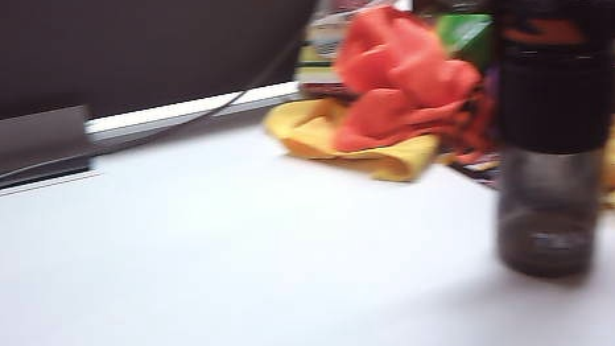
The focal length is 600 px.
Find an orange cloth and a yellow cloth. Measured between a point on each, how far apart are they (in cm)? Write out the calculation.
Orange cloth: at (415, 91), depth ≈ 64.3 cm
Yellow cloth: at (304, 126), depth ≈ 70.7 cm
Gap across the image ≈ 12.1 cm
Depth gap = 70.7 - 64.3 = 6.4 cm
Straight-line distance = √(gap across the image² + depth gap²) = √(12.1² + 6.4²) = 13.7 cm
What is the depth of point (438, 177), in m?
0.579
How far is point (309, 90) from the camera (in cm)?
73.5
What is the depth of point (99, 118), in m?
0.788
